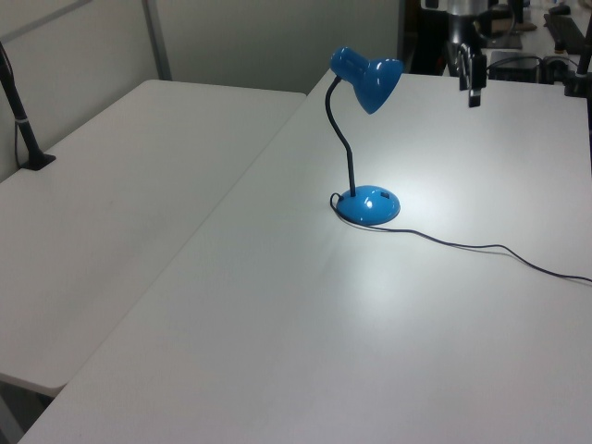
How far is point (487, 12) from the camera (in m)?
1.009
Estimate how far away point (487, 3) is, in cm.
96.8
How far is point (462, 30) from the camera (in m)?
1.001
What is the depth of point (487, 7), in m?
0.973
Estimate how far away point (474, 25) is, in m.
0.993
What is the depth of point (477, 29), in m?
0.995
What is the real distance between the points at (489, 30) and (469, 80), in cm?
9.1
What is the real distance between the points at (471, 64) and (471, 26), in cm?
6.5
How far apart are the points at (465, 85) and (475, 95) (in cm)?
9.7
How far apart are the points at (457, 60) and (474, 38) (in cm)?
8.9
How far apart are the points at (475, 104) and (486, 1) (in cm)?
18.2
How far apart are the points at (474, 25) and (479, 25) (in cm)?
0.9
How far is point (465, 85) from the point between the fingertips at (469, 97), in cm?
4.2
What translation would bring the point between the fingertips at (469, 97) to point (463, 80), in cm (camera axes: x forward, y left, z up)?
2.2, 0.4, 4.0
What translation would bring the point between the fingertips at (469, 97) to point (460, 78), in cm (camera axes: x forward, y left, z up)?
2.0, 1.2, 4.3
